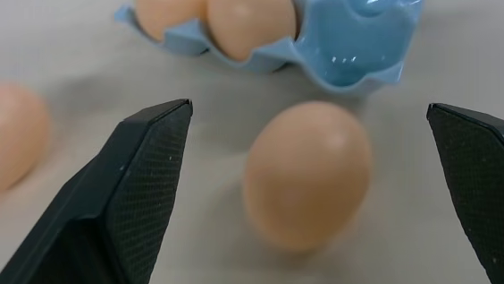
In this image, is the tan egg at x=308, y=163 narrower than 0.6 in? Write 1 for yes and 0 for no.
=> 0
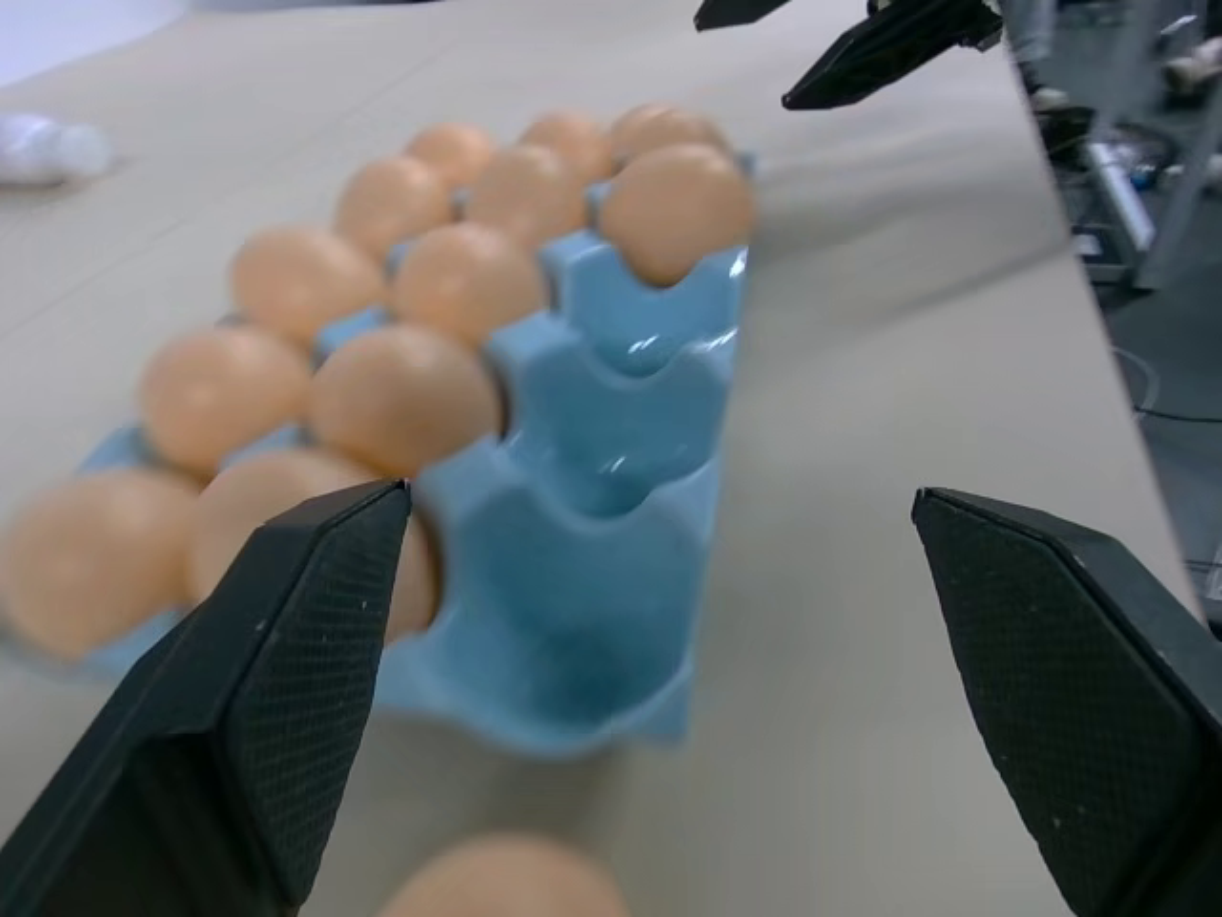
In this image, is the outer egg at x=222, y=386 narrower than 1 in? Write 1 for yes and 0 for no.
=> 0
